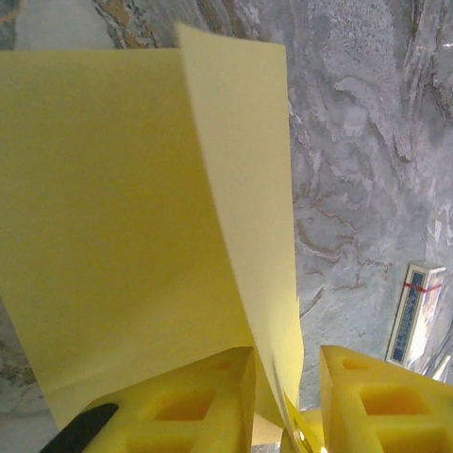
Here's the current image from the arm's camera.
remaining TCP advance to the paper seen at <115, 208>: 1.2 centimeters
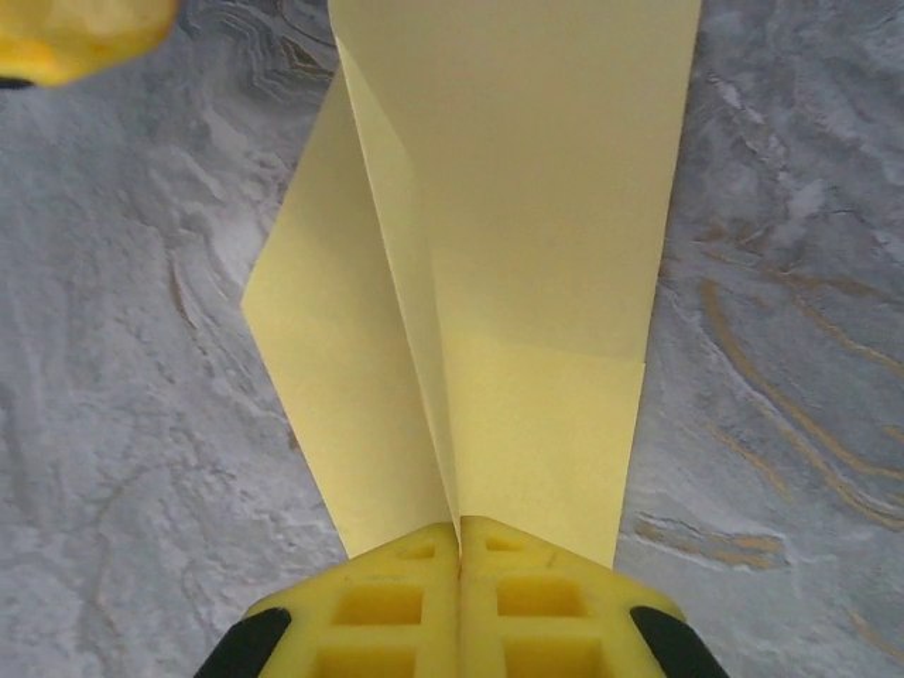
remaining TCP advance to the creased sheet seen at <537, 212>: 5.7 centimeters
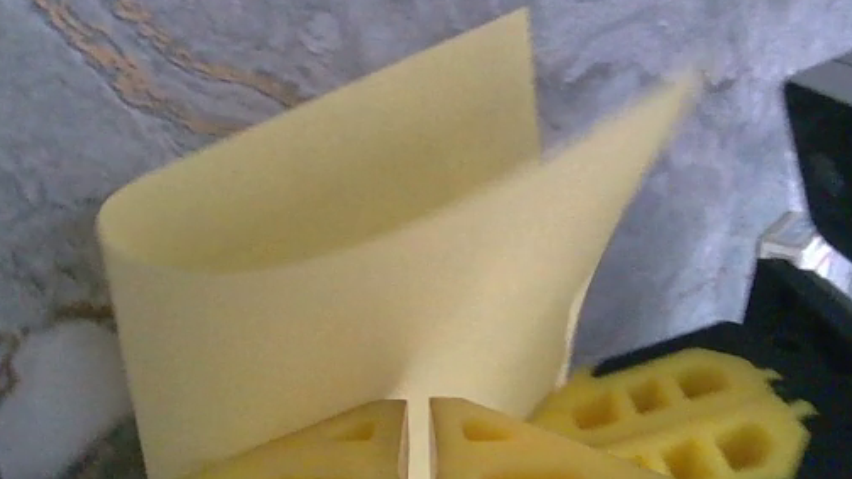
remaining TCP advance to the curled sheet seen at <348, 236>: 1.8 centimeters
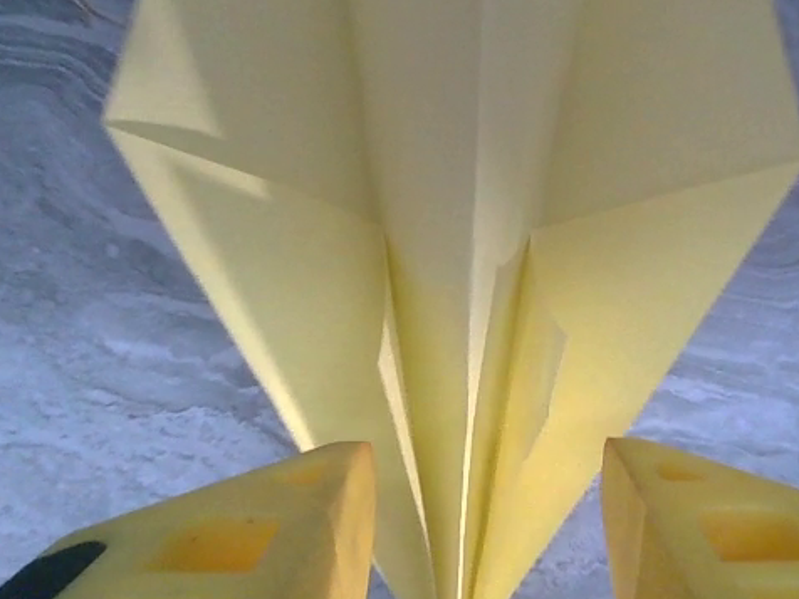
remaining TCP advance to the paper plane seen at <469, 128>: 2.8 centimeters
